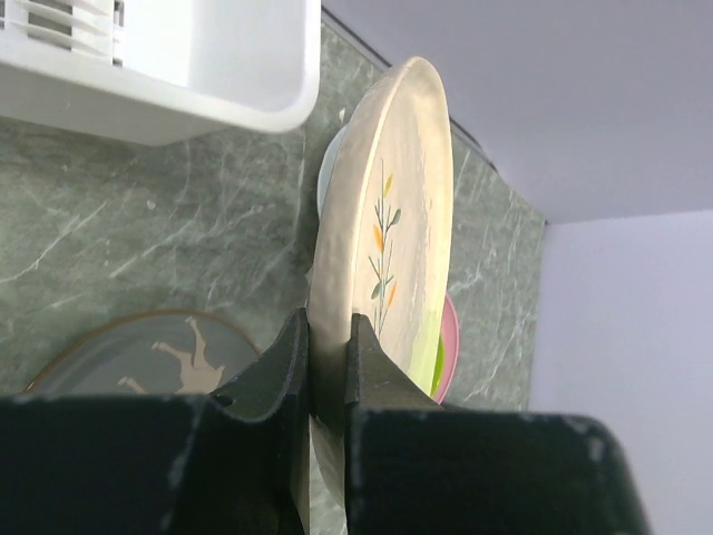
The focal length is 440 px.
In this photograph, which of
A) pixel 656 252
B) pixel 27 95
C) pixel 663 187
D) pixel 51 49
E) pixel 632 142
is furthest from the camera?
pixel 656 252

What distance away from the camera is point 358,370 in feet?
0.304

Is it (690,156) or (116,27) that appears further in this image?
(690,156)

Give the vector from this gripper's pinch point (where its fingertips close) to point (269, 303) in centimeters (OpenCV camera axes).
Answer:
(-8.0, 1.6, 28.8)

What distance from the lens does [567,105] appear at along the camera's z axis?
1.972 ft

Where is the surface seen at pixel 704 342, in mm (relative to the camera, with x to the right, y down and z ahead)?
(596, 123, 735)

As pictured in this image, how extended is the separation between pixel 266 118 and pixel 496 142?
1.887 ft

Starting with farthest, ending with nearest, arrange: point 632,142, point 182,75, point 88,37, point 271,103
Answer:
1. point 632,142
2. point 182,75
3. point 88,37
4. point 271,103

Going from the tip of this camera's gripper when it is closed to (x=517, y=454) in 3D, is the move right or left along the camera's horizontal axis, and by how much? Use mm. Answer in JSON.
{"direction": "right", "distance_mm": 18}

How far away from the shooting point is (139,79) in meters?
0.193

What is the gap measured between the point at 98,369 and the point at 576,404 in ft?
2.762

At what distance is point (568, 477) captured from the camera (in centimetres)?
3.0

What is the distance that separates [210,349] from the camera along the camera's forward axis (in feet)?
1.180

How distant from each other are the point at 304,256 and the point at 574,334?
661 mm

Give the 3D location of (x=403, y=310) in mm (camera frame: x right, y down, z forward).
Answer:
(26, 21, 233)

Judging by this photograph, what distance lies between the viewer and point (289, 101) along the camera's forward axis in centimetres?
26.0

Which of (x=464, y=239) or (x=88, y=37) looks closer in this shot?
(x=88, y=37)

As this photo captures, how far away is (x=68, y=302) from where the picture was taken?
1.035 ft

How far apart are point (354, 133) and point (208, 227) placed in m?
0.293

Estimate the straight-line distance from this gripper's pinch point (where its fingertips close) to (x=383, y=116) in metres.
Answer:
0.068

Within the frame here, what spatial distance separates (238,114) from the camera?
228 mm

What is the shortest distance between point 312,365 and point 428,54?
0.544 metres

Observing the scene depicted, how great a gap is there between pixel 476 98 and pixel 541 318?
0.509 metres

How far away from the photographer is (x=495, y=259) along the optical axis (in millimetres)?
774

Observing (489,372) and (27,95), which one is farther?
(489,372)

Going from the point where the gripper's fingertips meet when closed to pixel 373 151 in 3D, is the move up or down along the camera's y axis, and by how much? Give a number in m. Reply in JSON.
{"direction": "up", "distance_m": 0.052}

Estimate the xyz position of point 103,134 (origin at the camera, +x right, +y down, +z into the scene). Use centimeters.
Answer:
(-17.8, -9.6, 30.6)
